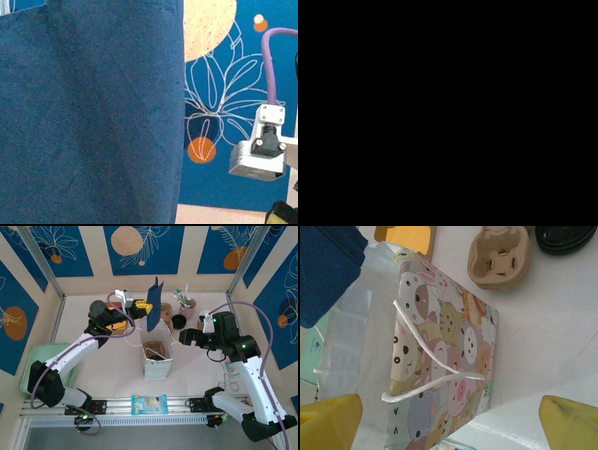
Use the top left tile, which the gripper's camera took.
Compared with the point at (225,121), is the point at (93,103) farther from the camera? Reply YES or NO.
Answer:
NO
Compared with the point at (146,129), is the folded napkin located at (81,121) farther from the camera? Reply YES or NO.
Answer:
YES
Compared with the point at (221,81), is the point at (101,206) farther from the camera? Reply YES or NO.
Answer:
NO
